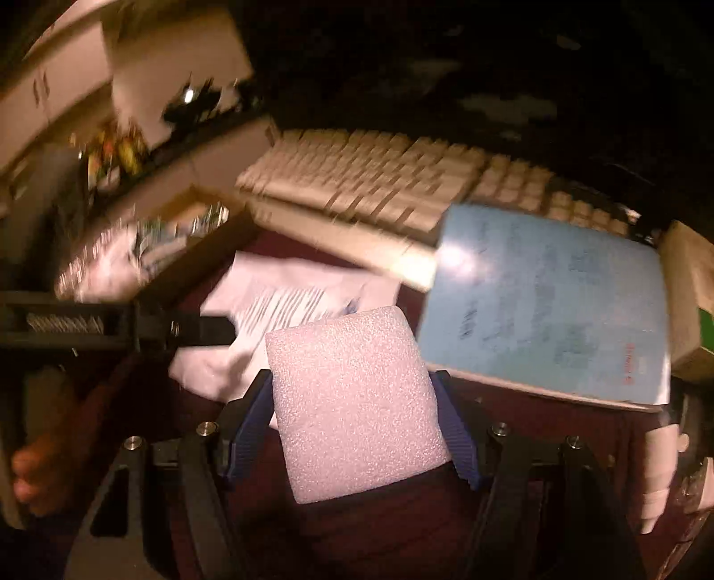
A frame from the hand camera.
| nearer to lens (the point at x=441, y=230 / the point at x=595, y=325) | the point at x=595, y=325 |
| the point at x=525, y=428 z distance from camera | 11.6 cm |
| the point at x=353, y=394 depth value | 11.2 cm |
